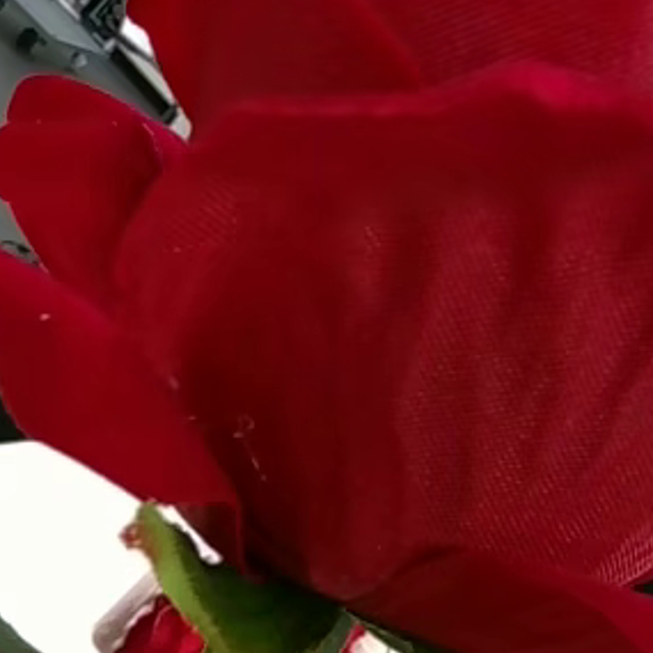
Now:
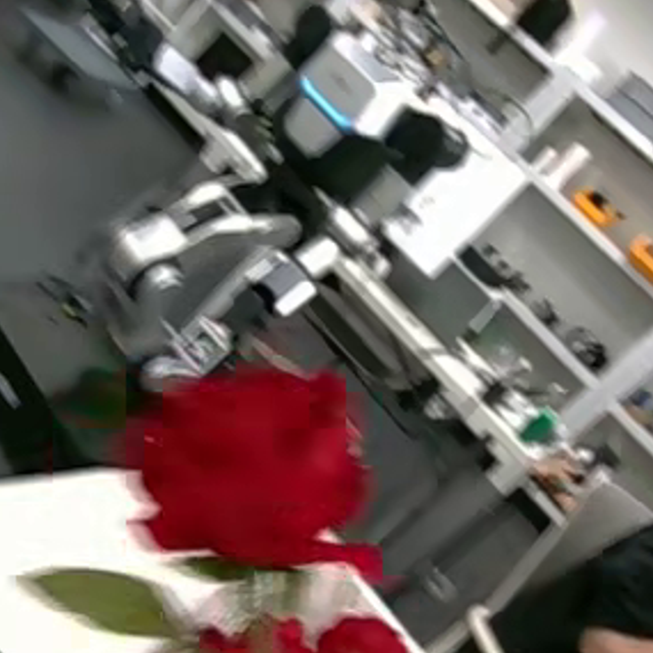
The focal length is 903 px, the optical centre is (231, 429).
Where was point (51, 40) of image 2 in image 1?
[16, 1]
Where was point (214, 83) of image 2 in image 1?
hidden
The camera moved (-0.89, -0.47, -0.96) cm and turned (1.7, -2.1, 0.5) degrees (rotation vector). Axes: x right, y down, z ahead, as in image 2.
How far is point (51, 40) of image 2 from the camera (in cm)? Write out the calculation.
In image 1: (16, 1)
Lens distortion: small
Corrected for the turn = (16, 1) rotated by (-1.7, 2.1, -0.5) degrees = (50, 38)
Disparity in y = 38 - 40 = -2 px, too small to triangulate
Depth ≈ 500.8 cm
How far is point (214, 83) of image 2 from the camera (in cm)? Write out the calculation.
In image 1: hidden, so can't triangulate
Depth ≈ 222.3 cm
